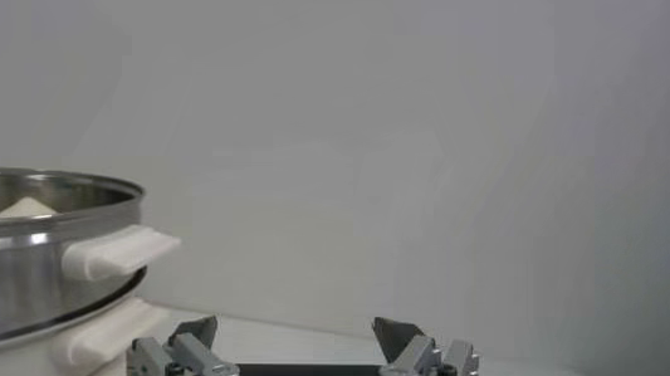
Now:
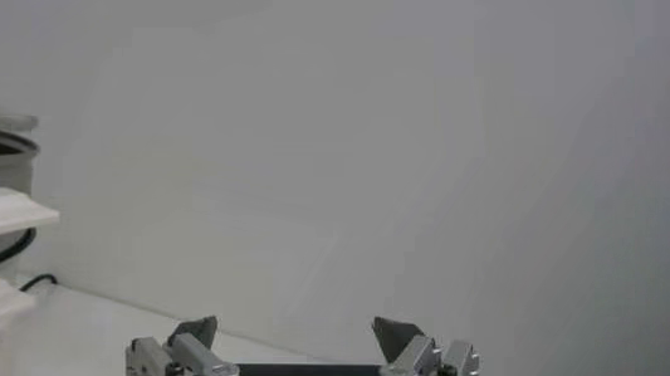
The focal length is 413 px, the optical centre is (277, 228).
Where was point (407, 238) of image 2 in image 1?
[452, 222]
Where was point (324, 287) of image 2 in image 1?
[380, 275]
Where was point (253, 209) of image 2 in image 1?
[308, 214]
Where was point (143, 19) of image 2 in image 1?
[191, 59]
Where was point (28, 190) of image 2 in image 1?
[141, 223]
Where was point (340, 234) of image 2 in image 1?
[389, 226]
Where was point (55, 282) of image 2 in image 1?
hidden
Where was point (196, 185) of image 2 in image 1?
[254, 199]
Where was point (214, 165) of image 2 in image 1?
[268, 179]
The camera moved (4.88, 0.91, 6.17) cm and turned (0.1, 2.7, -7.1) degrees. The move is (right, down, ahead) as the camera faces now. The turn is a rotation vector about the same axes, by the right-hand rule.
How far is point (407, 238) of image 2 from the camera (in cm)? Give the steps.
Match in image 1: (452, 222)
Lens distortion: small
Corrected for the turn = (452, 222) rotated by (-0.1, -2.7, 7.1) degrees = (429, 243)
Parallax in x = 429 - 407 = 22 px
Pixels from centre = 429 - 277 = 152 px
Depth = (focal length × move right - pixels from centre × move ahead) / parallax = (413 × 4.88 - 152 × 6.17) / 22 = (2015.44 - 937.84) / 22 = 1077.6 / 22 = 49.0 cm
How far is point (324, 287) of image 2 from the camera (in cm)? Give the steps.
Match in image 1: (380, 275)
Lens distortion: small
Corrected for the turn = (380, 275) rotated by (-0.1, -2.7, 7.1) degrees = (353, 286)
Parallax in x = 353 - 324 = 29 px
Pixels from centre = 353 - 277 = 76 px
Depth = (focal length × move right - pixels from centre × move ahead) / parallax = (413 × 4.88 - 76 × 6.17) / 29 = (2015.44 - 468.92) / 29 = 1546.52 / 29 = 53.3 cm
